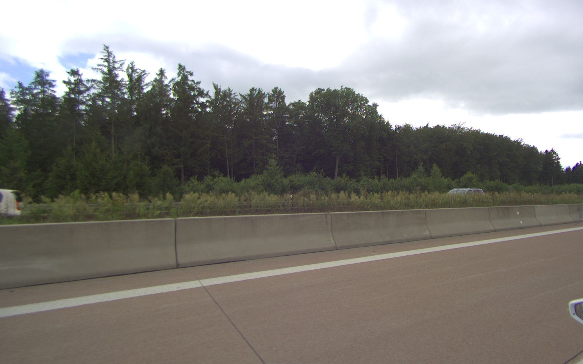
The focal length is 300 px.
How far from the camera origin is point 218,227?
19.0 ft

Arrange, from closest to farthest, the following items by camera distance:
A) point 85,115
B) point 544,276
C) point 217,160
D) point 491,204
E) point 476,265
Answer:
point 544,276 → point 476,265 → point 491,204 → point 85,115 → point 217,160

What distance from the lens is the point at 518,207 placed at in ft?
39.3

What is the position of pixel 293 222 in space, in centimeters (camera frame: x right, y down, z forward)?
(0, 83, 663)

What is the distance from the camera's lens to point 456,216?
382 inches

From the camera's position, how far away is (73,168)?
40.9 meters

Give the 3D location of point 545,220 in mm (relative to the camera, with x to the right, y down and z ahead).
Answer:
(10716, 1474, 12746)

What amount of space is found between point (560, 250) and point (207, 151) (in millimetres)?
73153

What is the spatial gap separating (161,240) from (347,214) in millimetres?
4264

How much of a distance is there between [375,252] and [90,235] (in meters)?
5.27

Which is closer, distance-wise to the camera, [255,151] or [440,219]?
[440,219]

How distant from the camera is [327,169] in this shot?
257 feet

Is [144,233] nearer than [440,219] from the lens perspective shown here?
Yes

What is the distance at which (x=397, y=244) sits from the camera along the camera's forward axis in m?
7.34

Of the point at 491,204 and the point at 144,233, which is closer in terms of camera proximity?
the point at 144,233

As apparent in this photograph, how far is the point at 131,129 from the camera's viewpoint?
190 ft

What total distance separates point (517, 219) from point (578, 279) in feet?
26.1

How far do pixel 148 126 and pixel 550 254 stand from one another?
6164 centimetres

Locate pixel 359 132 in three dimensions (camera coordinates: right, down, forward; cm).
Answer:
(1662, -1256, 7576)

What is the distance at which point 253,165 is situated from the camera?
7190cm

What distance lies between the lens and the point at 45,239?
14.5 ft

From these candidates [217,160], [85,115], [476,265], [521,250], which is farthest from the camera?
[217,160]

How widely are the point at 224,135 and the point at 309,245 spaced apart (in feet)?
197
